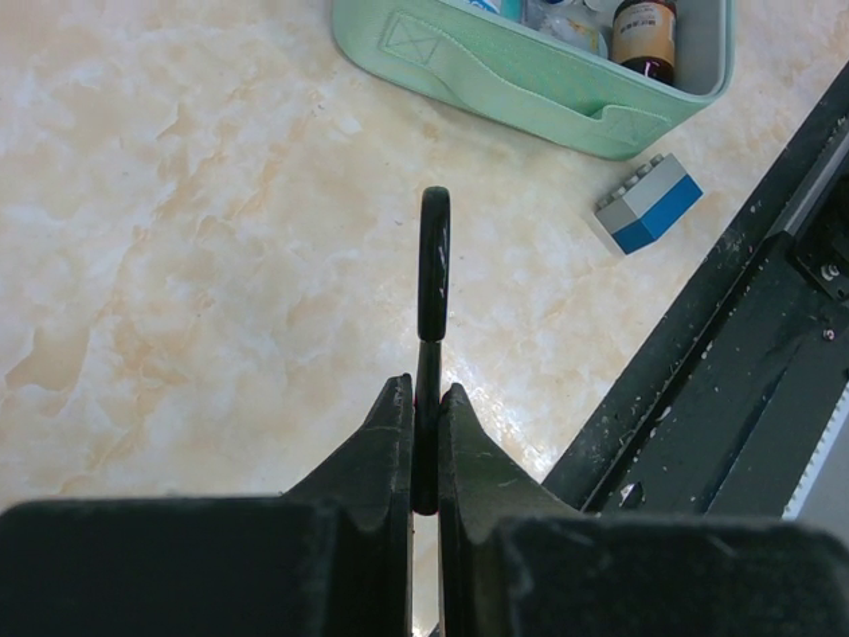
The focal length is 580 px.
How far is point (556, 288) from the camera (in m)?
0.40
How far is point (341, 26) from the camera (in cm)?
35.6
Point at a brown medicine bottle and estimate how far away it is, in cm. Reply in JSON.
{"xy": [642, 50], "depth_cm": 40.5}
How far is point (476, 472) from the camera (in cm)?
8.7
